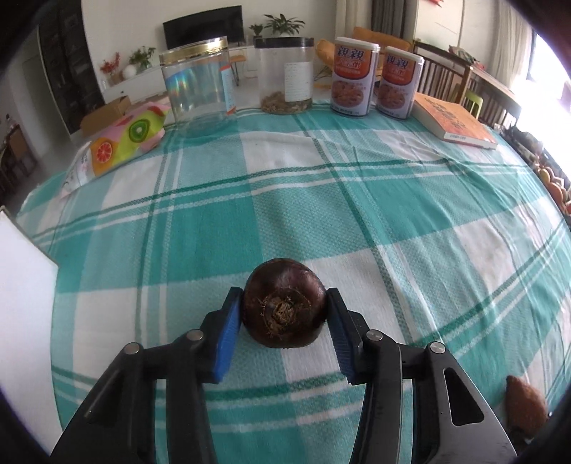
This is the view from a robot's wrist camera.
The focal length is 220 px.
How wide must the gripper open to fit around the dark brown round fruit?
Approximately 4.1cm
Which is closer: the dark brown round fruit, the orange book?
The dark brown round fruit
